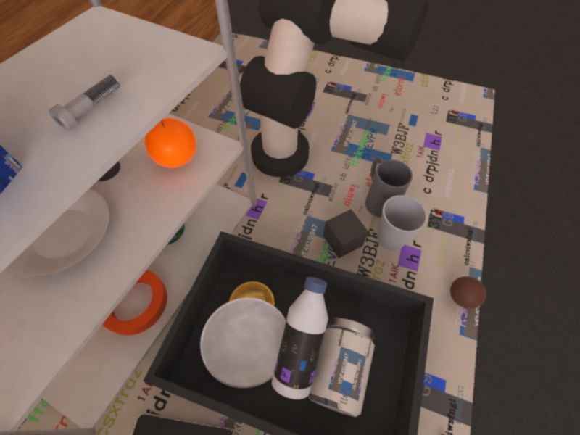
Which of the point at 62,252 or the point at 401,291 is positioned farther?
the point at 401,291

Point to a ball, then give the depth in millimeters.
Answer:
(467, 292), 565 millimeters

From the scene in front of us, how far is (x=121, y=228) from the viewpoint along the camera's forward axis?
18.92 inches

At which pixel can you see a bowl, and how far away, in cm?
(243, 342), 55.0 cm

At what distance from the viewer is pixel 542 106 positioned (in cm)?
220.5

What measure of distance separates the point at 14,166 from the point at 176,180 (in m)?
0.232

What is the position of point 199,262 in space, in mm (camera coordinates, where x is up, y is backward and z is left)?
(-88, -639, 176)

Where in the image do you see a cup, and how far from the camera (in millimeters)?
(401,218), 659 millimeters

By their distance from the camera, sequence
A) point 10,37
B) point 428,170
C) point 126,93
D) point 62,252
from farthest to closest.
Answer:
point 428,170 → point 10,37 → point 62,252 → point 126,93

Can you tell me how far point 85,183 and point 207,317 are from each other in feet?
1.161

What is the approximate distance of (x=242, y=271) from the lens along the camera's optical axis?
63.7 centimetres

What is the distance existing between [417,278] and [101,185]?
579mm

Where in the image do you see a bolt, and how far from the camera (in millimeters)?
(83, 103), 341 millimeters

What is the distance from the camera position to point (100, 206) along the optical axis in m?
0.481

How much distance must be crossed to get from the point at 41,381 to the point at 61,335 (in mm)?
51

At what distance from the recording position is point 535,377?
1349 millimetres

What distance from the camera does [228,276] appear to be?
63.1cm

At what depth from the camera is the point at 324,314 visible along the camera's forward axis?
457 millimetres

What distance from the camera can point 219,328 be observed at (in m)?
0.540

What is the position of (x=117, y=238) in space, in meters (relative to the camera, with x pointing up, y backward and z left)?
(-0.031, -0.472, 0.246)
